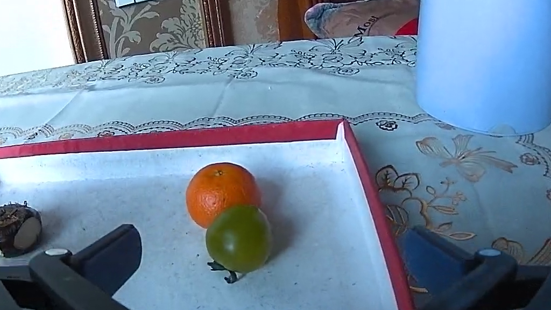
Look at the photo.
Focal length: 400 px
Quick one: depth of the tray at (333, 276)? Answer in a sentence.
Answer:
The camera is 19.6 centimeters from the tray at (333, 276).
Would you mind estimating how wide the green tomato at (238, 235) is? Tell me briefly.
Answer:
Somewhere near 3.4 centimeters.
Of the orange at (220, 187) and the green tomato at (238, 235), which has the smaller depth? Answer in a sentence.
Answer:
The green tomato is the nearer one.
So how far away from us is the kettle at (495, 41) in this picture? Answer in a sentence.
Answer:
The depth is 28.5 centimeters.
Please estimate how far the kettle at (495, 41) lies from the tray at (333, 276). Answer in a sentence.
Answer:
The distance is about 22.9 centimeters.
